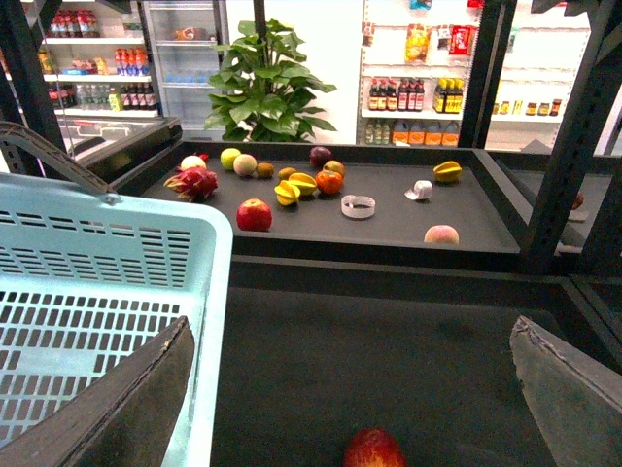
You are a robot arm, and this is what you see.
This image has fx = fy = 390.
Query: Is the red apple at (253,214) farther from the camera than the bright-yellow oval fruit at (300,182)? Format: JSON
Result: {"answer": false}
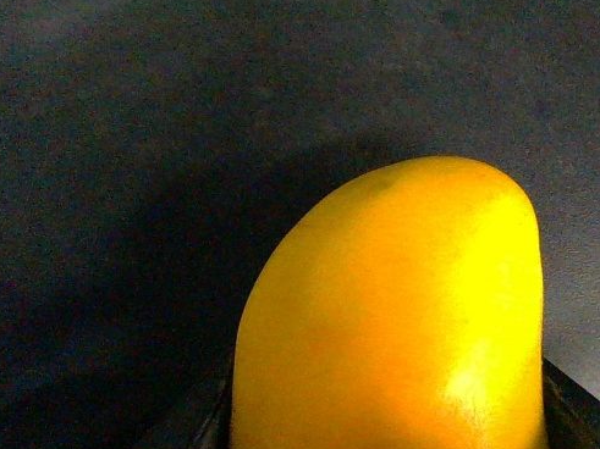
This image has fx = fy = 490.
Query: Is pixel (423,71) farther from the camera than the mango at (390,359)? Format: JSON
Result: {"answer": true}
